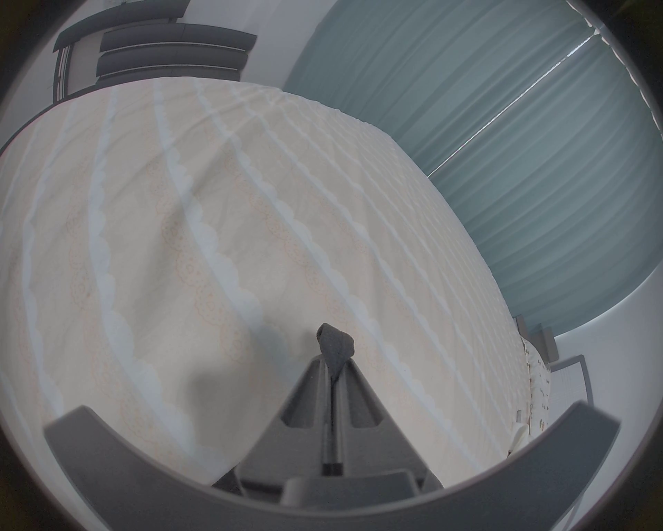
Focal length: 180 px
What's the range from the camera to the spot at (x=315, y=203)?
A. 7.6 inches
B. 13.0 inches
A. 7.6 inches
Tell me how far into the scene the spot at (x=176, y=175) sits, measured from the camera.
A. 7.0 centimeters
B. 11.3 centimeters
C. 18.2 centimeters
B. 11.3 centimeters
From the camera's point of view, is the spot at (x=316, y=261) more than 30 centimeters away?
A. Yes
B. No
B. No
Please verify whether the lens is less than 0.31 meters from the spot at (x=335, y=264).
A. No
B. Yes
B. Yes
